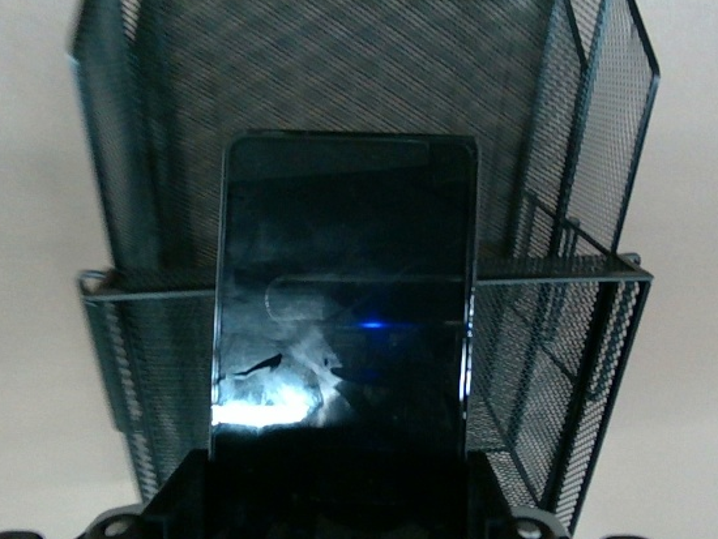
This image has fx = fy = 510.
### Distance from camera to the long slim black phone seen at (342,298): does it exceed 7 cm?
yes

### Looking at this photo, what's the depth of the spot at pixel (161,287)?
Its depth is about 20.5 cm.

### Depth to the spot at pixel (84,281), please.
Somewhere near 21.4 cm.

### How far is the spot at pixel (238,501) from where the picture was taken?
About 14.0 cm from the camera.

### What is the true 3D distance from the long slim black phone seen at (342,298) to the spot at pixel (672,243)?
~37.3 cm

### Can you tell me whether the spot at pixel (409,166) or the spot at pixel (672,243) is closer to the camera?
The spot at pixel (409,166) is nearer the lens.

